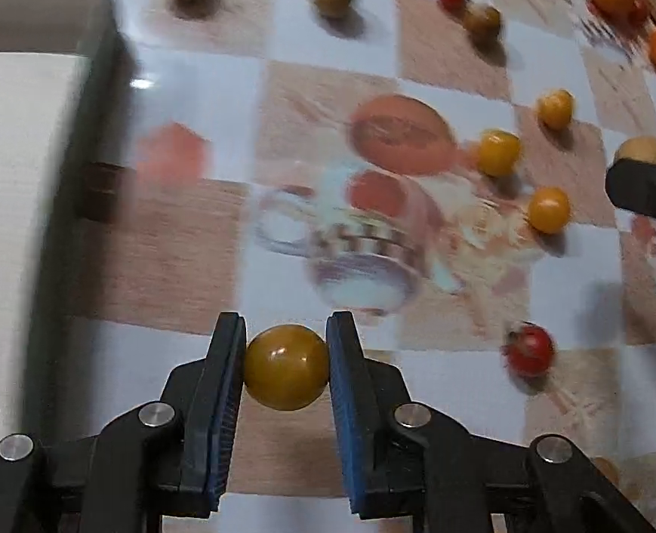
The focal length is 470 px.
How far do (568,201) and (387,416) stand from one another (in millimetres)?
168

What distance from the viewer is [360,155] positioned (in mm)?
203

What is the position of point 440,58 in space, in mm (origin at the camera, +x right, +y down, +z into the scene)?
(61, -108, 223)

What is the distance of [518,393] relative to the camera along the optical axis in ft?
0.644

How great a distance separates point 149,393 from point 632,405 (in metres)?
0.240

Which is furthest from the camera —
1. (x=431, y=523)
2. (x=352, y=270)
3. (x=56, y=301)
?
(x=352, y=270)

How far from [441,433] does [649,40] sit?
1.212 ft

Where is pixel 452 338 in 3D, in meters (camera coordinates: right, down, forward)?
(0.054, 0.032, 0.195)

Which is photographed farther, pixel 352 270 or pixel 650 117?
pixel 650 117

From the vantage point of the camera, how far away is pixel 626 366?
0.693ft

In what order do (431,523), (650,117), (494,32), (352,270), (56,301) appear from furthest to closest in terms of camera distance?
1. (650,117)
2. (494,32)
3. (352,270)
4. (56,301)
5. (431,523)

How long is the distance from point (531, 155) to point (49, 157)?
234mm

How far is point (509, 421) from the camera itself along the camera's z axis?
19.3cm

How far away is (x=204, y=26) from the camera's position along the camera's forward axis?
7.93 inches

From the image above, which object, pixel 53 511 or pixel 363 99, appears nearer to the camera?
pixel 53 511

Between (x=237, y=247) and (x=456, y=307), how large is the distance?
0.097 metres

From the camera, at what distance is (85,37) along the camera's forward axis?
0.607ft

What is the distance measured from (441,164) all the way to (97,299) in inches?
6.42

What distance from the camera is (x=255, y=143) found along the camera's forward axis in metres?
0.195

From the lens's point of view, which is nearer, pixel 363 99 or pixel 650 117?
pixel 363 99

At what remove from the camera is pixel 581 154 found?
23.1 centimetres

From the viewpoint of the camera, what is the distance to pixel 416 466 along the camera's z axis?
7.3 cm

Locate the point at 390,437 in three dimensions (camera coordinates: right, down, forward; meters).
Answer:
(0.011, 0.030, 0.078)
